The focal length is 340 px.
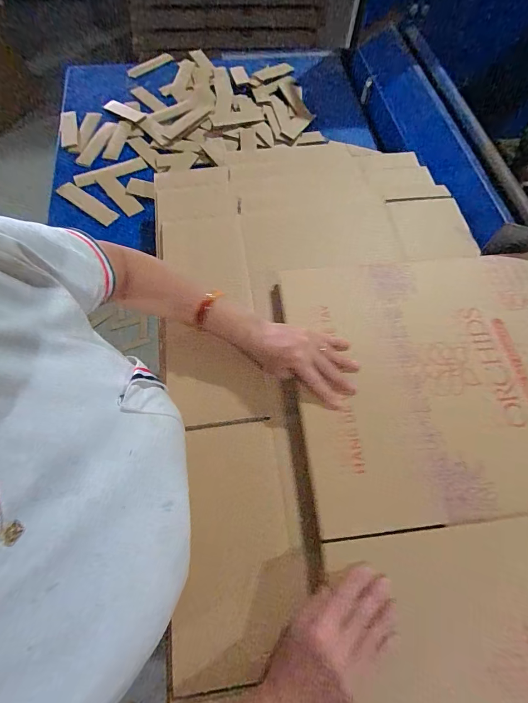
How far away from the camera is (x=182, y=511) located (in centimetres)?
31.3

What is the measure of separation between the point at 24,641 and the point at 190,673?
24.4 centimetres

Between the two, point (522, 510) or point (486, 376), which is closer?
point (522, 510)

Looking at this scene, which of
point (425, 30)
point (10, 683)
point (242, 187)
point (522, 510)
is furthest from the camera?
point (425, 30)

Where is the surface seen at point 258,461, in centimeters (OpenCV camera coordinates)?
(-0.8, 14.6, 45.0)

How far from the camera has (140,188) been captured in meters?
0.730

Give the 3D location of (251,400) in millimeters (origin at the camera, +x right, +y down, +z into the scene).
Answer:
(-17, 69, 473)

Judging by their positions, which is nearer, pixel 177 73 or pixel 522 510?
pixel 522 510

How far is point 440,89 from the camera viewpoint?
2.675 ft

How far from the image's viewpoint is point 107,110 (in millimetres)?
832

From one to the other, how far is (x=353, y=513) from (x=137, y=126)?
927 mm

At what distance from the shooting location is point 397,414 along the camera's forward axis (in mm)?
436

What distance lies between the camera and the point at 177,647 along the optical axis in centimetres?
36.7

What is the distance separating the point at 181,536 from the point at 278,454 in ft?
0.562

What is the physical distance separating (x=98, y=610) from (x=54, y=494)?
3.29 inches

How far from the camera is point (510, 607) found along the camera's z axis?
35.9 cm

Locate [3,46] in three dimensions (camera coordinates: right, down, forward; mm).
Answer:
(-763, -895, 996)

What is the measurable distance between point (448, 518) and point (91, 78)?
120.9 centimetres

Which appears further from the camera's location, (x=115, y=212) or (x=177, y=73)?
(x=177, y=73)

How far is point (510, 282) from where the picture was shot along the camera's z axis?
0.523 meters

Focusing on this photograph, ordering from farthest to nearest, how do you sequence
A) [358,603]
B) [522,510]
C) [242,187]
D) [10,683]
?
[242,187] > [522,510] > [358,603] > [10,683]

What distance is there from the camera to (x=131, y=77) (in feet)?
2.961

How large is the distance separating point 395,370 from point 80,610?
1.340 ft
